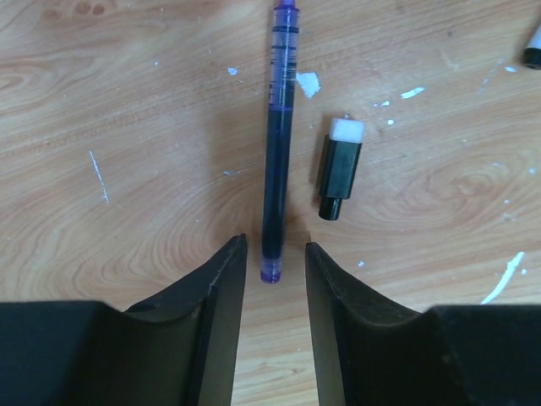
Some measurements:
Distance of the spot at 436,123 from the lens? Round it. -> 13 cm, roughly.
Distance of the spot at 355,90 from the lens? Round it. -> 13 cm, roughly.
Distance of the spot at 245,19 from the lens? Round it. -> 12 cm, roughly.
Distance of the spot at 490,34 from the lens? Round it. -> 12 cm, roughly.
